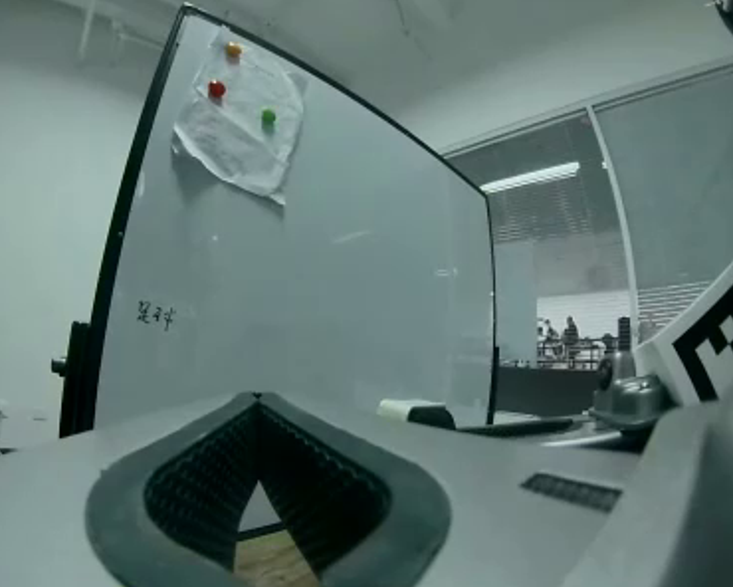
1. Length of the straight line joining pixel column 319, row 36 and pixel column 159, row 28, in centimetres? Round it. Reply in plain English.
The direct distance between pixel column 319, row 36 and pixel column 159, row 28 works out to 143 centimeters.
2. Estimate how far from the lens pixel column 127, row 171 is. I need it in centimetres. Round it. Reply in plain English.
The depth of pixel column 127, row 171 is 27 centimeters.
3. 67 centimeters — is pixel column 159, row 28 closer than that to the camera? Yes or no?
No.
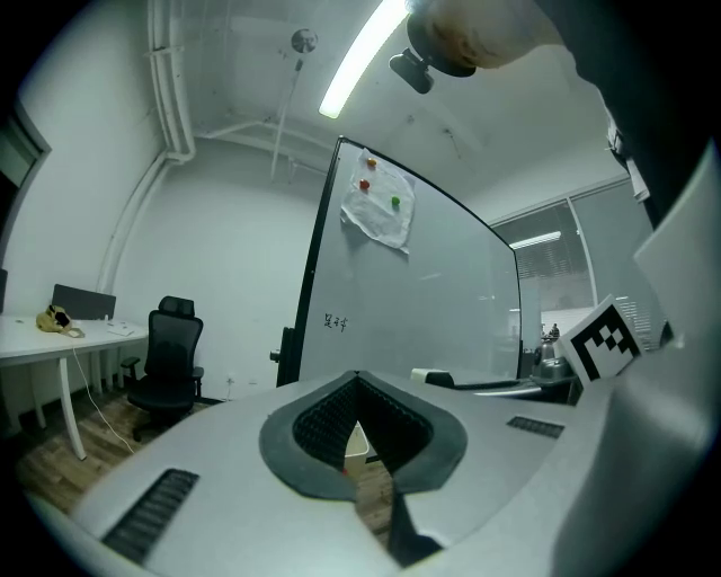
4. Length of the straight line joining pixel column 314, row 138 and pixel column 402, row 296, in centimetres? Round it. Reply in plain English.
The direct distance between pixel column 314, row 138 and pixel column 402, row 296 works out to 265 centimeters.
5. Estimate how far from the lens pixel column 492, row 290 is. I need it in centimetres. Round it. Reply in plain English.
The depth of pixel column 492, row 290 is 64 centimeters.
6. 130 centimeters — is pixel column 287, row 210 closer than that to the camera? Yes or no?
No.
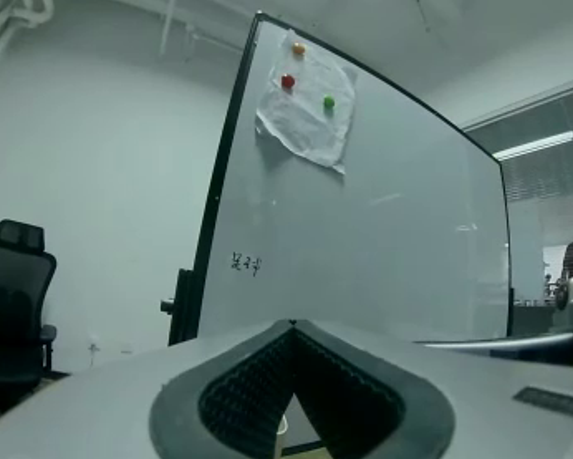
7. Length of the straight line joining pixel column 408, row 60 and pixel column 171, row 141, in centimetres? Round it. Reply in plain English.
The direct distance between pixel column 408, row 60 and pixel column 171, row 141 works out to 268 centimeters.
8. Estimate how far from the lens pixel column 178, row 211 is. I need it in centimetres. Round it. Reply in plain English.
The depth of pixel column 178, row 211 is 195 centimeters.
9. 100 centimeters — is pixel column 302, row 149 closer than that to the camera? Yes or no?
Yes.
